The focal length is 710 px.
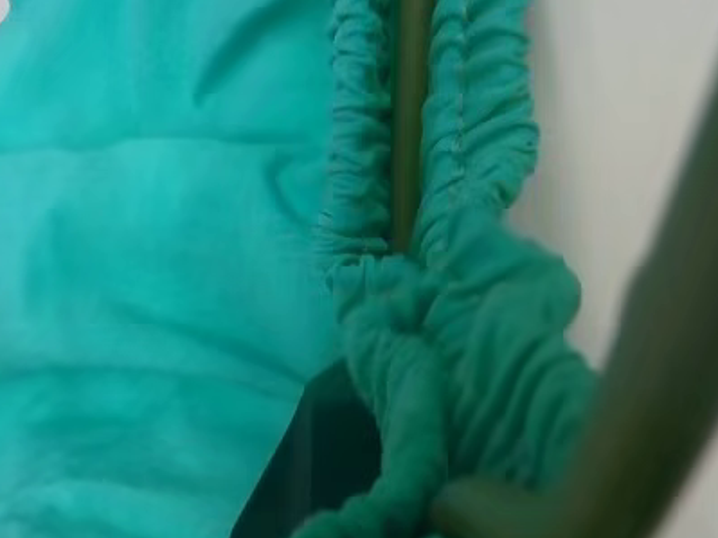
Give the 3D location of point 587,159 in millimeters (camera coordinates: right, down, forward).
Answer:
(54, -26, 171)

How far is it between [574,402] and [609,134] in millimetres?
107

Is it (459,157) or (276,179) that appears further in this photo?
(276,179)

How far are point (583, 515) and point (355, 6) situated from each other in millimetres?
68

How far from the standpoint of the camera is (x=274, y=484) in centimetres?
7.0

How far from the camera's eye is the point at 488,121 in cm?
8.9

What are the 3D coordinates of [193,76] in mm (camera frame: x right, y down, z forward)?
(-31, -37, 135)

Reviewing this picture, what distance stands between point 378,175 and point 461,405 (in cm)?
3.2

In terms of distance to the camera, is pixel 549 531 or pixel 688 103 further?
pixel 688 103

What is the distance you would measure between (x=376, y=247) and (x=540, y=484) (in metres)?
0.034

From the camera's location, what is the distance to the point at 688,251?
7.4 centimetres

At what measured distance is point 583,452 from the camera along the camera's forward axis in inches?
3.03

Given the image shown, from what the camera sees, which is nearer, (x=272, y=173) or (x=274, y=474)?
(x=274, y=474)

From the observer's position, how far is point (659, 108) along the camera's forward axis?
0.548 feet

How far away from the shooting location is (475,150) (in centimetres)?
8.9

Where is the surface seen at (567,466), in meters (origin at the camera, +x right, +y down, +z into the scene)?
(0.022, 0.021, 0.076)

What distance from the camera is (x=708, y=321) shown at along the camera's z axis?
0.075 m

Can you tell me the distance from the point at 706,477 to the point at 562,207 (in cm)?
6.7

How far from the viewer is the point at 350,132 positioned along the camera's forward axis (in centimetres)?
9.2

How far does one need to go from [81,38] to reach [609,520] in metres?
0.147

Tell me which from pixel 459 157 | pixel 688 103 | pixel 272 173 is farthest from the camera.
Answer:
pixel 688 103

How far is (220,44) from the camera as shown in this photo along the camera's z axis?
13.2 cm

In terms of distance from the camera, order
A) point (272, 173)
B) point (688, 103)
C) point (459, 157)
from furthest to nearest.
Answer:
point (688, 103) > point (272, 173) > point (459, 157)
